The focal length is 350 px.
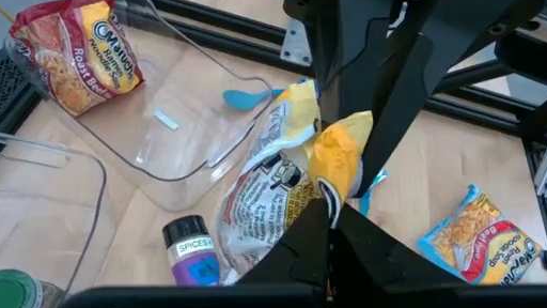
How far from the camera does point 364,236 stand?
7.7 centimetres

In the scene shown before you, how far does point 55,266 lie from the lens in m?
0.359

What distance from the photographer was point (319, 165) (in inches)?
3.94

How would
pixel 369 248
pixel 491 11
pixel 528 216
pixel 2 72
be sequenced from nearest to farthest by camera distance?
pixel 369 248 → pixel 491 11 → pixel 528 216 → pixel 2 72

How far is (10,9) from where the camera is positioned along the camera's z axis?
1625mm

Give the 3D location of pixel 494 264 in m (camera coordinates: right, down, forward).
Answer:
(0.264, 0.132, 0.399)

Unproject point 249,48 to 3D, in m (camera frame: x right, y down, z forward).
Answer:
(-0.037, -0.166, 0.546)

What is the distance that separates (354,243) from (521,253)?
1.495ft

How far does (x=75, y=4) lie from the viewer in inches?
15.01

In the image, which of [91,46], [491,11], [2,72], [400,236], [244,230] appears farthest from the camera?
[2,72]

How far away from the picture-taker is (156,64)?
51.6cm

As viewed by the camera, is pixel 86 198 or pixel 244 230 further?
pixel 86 198

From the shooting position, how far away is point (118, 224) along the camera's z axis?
39.1cm

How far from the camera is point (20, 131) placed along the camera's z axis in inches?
16.85

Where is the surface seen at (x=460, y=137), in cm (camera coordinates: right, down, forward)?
(30.7, -2.7, 54.9)

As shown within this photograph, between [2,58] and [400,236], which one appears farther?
[2,58]

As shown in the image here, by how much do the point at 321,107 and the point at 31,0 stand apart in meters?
2.069

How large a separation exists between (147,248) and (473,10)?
1.229 ft

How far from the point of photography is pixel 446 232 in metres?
0.420

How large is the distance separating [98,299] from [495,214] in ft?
1.640

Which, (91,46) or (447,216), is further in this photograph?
(447,216)

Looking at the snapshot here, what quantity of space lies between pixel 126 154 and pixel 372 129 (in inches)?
15.51
